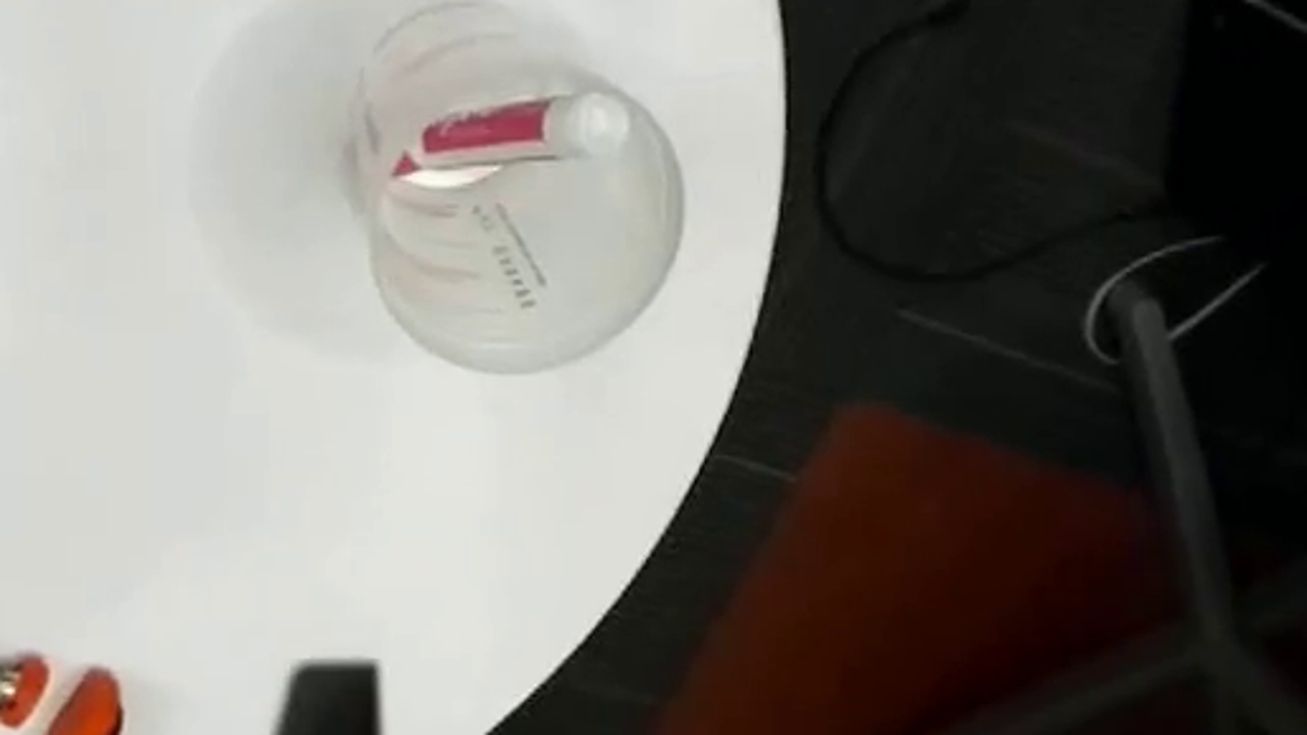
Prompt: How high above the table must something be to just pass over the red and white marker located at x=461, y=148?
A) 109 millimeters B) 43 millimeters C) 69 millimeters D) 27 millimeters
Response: A) 109 millimeters

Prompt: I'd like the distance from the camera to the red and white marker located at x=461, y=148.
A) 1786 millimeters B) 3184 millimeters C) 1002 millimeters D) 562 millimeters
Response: D) 562 millimeters

